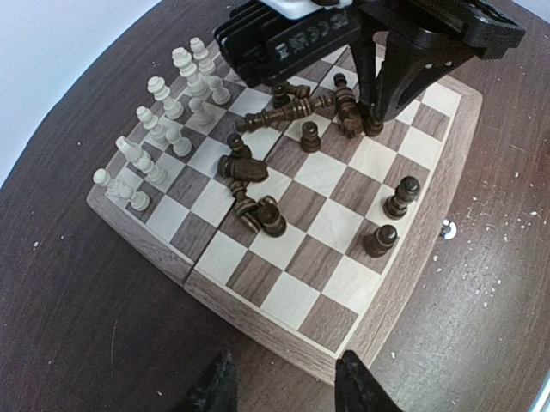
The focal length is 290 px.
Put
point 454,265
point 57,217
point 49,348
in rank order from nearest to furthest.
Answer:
1. point 454,265
2. point 49,348
3. point 57,217

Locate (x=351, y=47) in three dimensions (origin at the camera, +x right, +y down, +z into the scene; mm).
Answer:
(41, -100, 151)

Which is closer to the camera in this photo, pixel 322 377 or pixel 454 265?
pixel 322 377

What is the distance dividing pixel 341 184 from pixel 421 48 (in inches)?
4.65

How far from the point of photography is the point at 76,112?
1.058ft

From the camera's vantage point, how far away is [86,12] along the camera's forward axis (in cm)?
31.1

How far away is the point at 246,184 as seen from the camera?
8.60 inches

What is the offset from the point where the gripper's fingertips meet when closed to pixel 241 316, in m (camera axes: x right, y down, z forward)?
(-0.030, 0.017, 0.097)

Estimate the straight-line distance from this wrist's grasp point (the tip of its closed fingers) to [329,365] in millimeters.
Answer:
98

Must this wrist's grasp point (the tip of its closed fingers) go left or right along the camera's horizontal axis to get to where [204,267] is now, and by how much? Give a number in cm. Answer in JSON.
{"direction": "left", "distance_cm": 5.9}

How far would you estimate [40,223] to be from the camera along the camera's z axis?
0.274m

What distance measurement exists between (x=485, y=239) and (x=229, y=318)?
217 millimetres

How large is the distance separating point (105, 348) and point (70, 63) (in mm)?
433

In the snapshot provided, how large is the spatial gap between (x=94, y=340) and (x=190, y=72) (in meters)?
0.268

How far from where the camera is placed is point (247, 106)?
0.799 feet

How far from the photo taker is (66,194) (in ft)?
0.913

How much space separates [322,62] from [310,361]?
0.255m

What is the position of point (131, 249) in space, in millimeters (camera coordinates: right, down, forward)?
(-142, 33, 245)

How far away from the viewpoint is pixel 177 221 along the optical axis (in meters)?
0.218

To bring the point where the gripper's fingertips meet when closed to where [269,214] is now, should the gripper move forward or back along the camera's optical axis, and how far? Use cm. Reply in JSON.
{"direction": "forward", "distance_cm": 8.8}

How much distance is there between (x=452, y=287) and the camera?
199mm

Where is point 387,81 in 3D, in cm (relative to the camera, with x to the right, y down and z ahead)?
(5.9, -7.5, 14.6)

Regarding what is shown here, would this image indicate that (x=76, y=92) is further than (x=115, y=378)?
Yes

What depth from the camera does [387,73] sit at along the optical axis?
0.141m

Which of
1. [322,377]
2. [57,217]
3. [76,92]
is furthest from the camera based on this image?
[76,92]

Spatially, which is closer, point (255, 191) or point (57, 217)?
point (255, 191)

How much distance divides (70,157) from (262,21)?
0.339 m
